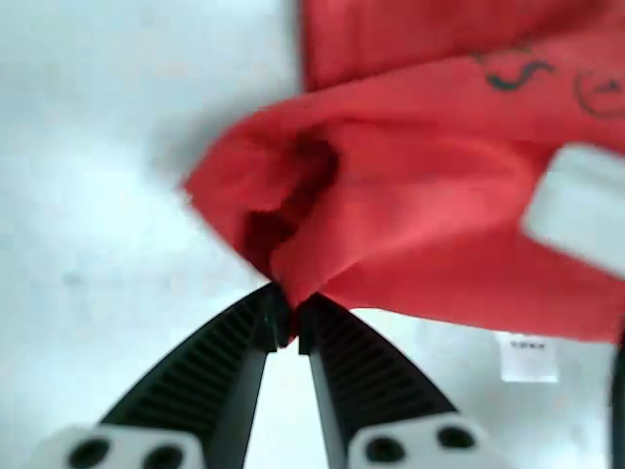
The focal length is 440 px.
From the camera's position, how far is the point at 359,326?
114mm

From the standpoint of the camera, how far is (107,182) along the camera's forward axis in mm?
155

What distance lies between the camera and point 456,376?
19.8cm

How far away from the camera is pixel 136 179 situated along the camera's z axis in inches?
6.08

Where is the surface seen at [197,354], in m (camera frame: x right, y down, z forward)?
(-0.026, 0.027, 0.099)

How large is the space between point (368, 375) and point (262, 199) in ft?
0.255

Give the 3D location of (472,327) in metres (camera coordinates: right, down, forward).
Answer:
(0.067, 0.039, 0.186)

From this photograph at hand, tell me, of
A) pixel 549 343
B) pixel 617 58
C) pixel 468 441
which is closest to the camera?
pixel 468 441

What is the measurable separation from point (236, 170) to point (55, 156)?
0.062 m

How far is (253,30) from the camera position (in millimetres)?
133

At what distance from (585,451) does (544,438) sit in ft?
0.087

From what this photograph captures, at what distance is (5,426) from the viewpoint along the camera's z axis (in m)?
0.216

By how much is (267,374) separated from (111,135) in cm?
11.8

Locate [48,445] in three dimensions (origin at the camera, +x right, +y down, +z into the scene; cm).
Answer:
(-4.2, 3.4, 7.1)

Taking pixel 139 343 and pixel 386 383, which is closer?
pixel 386 383

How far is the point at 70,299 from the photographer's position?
7.09 inches

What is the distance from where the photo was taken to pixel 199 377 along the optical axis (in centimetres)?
9.3

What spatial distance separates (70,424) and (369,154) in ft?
0.634

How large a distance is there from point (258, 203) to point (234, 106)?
0.108 ft

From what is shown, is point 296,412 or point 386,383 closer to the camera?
point 386,383

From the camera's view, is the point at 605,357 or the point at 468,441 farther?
the point at 605,357

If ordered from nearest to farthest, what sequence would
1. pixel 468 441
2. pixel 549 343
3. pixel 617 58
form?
pixel 468 441 < pixel 617 58 < pixel 549 343

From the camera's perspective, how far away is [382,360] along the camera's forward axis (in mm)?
99
